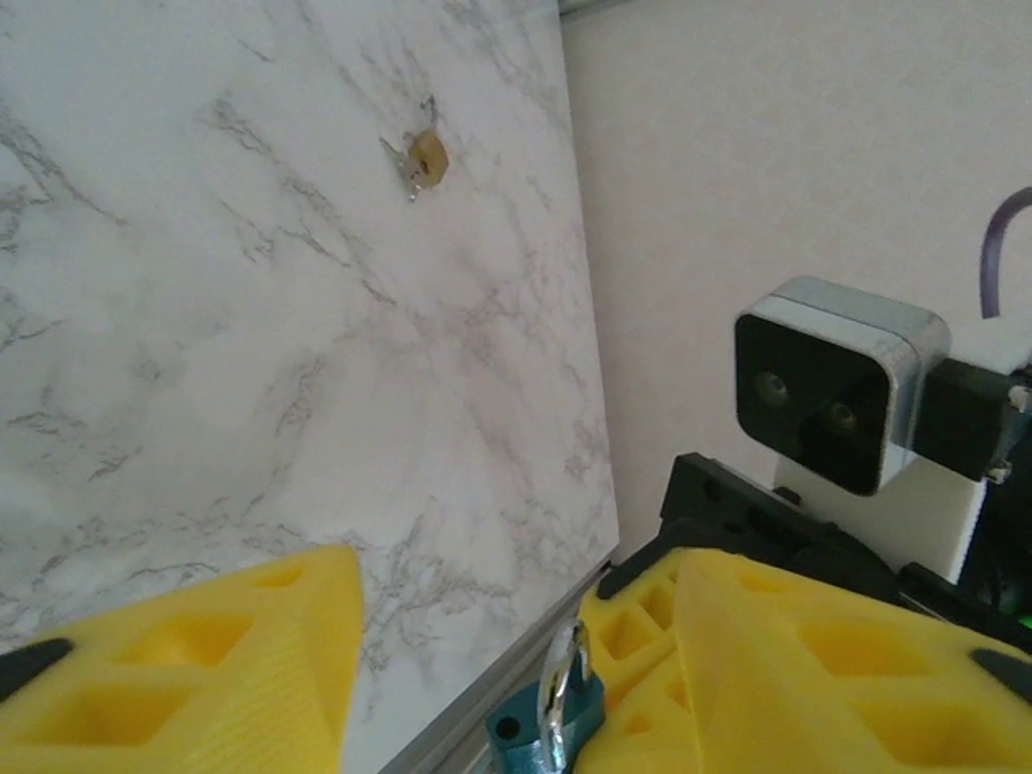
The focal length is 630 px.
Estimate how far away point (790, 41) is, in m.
0.73
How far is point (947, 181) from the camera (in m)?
0.67
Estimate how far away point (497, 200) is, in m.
0.49
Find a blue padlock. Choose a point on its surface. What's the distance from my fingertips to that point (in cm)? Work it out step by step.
Where the fingertips would meet: pixel (520, 581), depth ≈ 9.5 cm
Blue padlock: pixel (539, 729), depth ≈ 11.9 cm
Forward = object depth − fingertip depth = 11.9 − 9.5 = 2.4 cm
Right of the fingertips ≈ 0.4 cm
Down from the fingertips ≈ 3.6 cm
Total distance = √(forward² + right² + down²) = √(2.4² + 0.4² + 3.6²) = 4.3 cm
